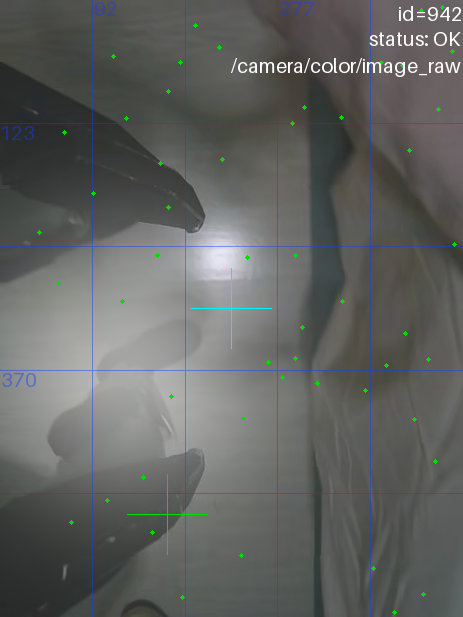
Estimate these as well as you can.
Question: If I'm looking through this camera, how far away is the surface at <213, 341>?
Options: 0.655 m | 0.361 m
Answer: 0.655 m

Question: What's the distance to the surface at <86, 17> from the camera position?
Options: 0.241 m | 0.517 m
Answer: 0.517 m

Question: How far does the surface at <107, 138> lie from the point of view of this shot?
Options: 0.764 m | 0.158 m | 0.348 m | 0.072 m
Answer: 0.072 m

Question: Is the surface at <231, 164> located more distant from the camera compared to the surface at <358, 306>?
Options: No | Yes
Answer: Yes

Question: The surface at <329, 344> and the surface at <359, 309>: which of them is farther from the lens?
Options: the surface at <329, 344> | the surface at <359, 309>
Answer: the surface at <329, 344>

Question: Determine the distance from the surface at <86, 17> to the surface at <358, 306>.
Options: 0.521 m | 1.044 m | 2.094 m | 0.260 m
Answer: 0.521 m

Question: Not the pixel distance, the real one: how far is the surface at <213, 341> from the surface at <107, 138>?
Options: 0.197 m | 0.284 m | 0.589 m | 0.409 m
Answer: 0.589 m

